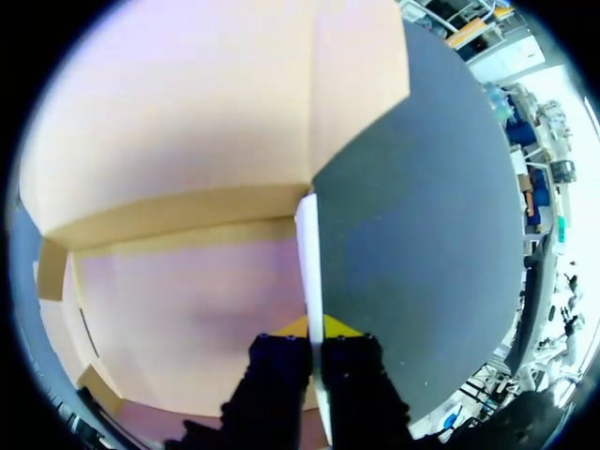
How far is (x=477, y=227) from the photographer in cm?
15.6

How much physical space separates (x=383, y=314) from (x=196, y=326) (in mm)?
131

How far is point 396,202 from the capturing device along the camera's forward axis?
0.124 meters

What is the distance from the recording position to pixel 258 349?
0.222 ft

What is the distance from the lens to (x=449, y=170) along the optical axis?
0.468 feet

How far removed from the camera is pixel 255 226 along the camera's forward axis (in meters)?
0.105

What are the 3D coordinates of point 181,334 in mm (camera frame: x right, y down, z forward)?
(-97, 69, 108)

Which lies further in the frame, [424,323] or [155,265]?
[424,323]

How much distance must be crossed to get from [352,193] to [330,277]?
0.051 m

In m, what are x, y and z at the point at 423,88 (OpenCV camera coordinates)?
(0.120, -0.167, 0.141)

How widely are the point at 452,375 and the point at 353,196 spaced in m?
0.251

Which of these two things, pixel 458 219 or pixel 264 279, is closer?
pixel 264 279

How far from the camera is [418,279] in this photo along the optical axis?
0.130 m

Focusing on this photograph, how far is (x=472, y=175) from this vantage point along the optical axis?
0.512 ft

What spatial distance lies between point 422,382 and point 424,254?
139mm

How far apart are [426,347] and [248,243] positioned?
0.553 feet

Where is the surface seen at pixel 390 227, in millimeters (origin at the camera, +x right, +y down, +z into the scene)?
(50, -9, 122)

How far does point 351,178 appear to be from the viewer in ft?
0.378

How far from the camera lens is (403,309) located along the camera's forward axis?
0.126 metres

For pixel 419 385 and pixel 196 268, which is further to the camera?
pixel 419 385

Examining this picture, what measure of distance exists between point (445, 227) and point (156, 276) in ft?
0.756
